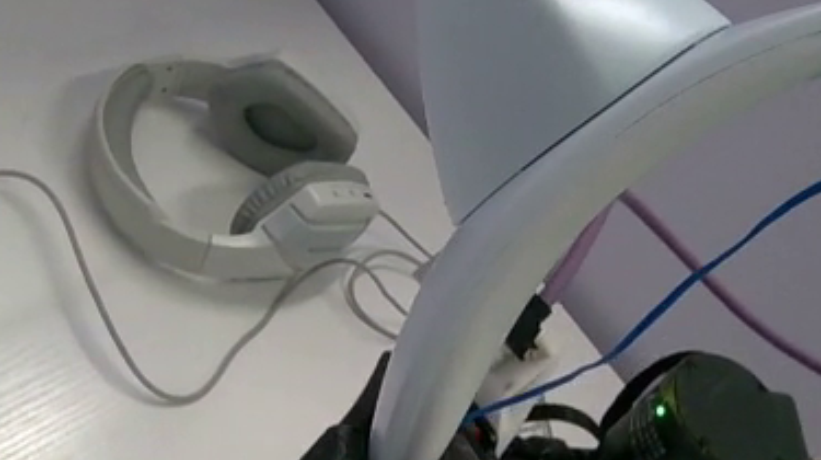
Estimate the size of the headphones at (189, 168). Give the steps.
Physical span ≈ 18.7 cm
Opposite edges: (90, 168), (357, 168)
Span in pixels = 357 - 90 = 267 px
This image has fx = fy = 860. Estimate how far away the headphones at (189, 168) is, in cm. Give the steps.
Distance = focal length · physical span / span in pixels = 860 · 18.7 / 267 = 60.2 cm
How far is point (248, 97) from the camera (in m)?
0.648
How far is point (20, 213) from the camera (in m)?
0.552
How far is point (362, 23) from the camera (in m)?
0.875
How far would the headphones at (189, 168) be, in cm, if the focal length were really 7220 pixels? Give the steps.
Distance = focal length · physical span / span in pixels = 7220 · 18.7 / 267 = 505.7 cm
